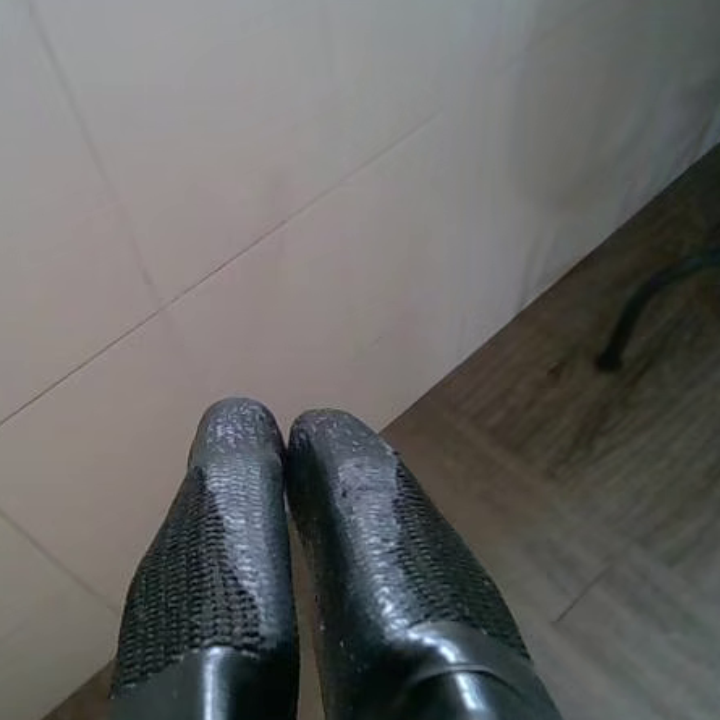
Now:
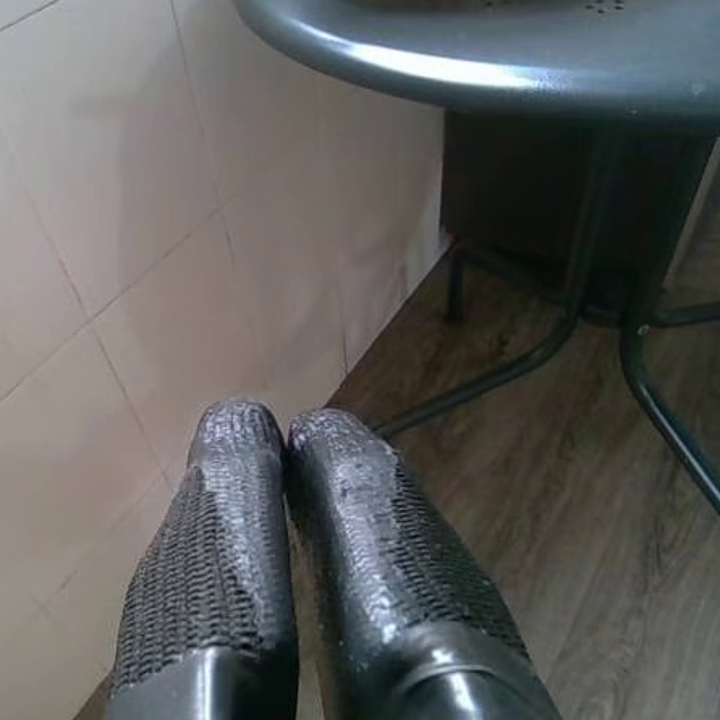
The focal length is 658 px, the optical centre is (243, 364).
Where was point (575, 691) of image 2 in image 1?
out of view
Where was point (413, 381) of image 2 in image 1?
[691, 241]
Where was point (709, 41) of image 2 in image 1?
out of view
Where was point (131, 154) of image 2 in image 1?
out of view
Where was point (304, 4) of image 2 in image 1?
out of view
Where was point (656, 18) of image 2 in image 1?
out of view
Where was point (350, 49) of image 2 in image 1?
out of view
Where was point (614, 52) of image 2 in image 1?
out of view
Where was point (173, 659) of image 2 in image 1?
on the gripper
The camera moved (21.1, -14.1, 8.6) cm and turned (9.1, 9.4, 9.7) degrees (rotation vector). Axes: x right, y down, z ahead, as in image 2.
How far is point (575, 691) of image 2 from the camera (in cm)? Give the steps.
Match in image 1: out of view, so can't triangulate
Estimated depth ≈ 68.3 cm
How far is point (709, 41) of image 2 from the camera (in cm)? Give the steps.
Match in image 1: out of view, so can't triangulate
Estimated depth ≈ 25.8 cm
